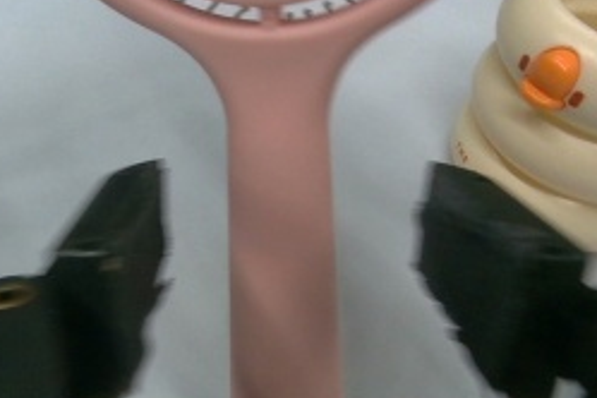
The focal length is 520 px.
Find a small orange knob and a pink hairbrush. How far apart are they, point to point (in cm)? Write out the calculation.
Small orange knob: at (555, 68), depth ≈ 17.5 cm
Pink hairbrush: at (272, 56), depth ≈ 10.0 cm
Gap across the image ≈ 10.1 cm
Depth gap = 17.5 − 10.0 = 7.5 cm
Total distance = √(gap across the image² + depth gap²) = √(10.1² + 7.5²) = 12.6 cm
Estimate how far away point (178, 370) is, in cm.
20.1
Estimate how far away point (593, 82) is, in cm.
16.9
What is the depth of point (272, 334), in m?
0.12
